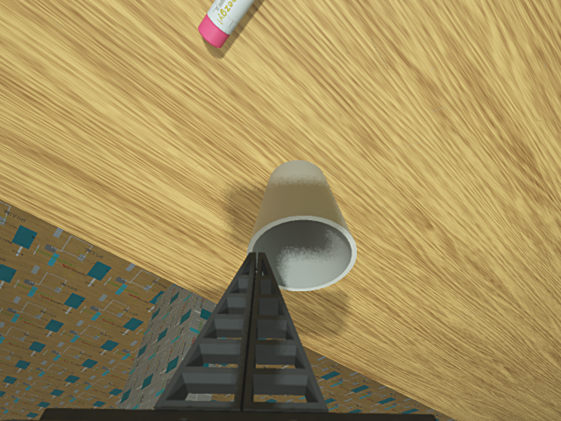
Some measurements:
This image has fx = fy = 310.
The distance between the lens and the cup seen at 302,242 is 235 mm.
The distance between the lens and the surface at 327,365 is 2284 mm.
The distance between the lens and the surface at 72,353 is 2204 mm.
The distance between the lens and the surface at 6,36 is 185 mm.
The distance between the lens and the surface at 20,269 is 1630 mm.
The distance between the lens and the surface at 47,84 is 202 mm.
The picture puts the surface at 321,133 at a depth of 222 mm.
